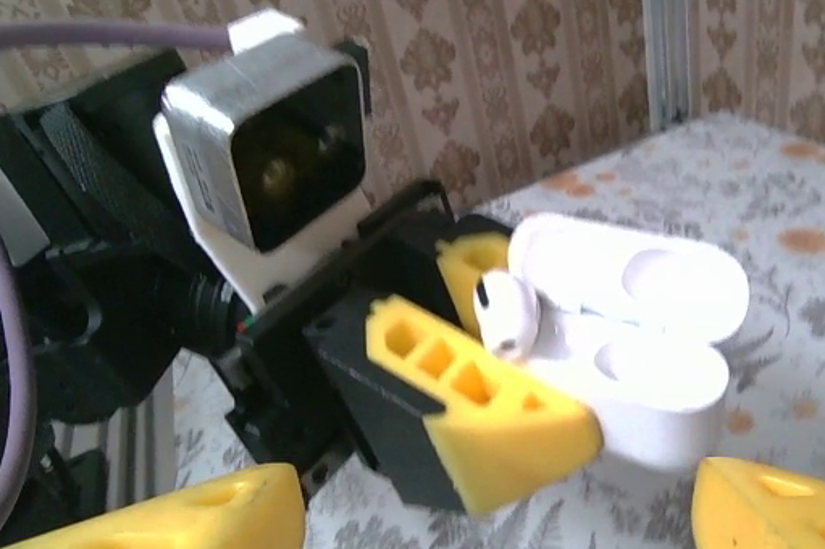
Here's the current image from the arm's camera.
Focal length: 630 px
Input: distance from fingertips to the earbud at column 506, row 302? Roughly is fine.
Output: About 6 centimetres.
